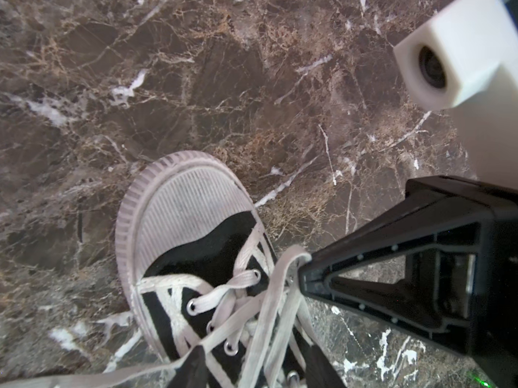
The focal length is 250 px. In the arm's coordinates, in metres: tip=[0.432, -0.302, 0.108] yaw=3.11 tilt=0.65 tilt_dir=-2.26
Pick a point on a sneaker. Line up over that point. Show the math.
Sneaker: at (211, 293)
Going straight down, the gripper lands at: (214, 319)
Error right in the image ≈ -0.001 m
Error up in the image ≈ 0.014 m
Image right, in the arm's axes = (cos(yaw), sin(yaw)) = (cos(3.11), sin(3.11)) = (-1.000, 0.032)
Image up, in the arm's axes = (-sin(yaw), cos(yaw)) = (-0.032, -1.000)
Move = error right × image right + error up × image up = -0.001 × (-1.000, 0.032) + 0.014 × (-0.032, -1.000) = (0.001, -0.014) m
Target = tip + move = (0.432, -0.302) + (0.001, -0.014) = (0.433, -0.316) m
Length of the move = √(0.001² + (-0.014)²) = 0.014 m
Already lined up (within 0.02 m)? 0.014 < 0.02, so yes
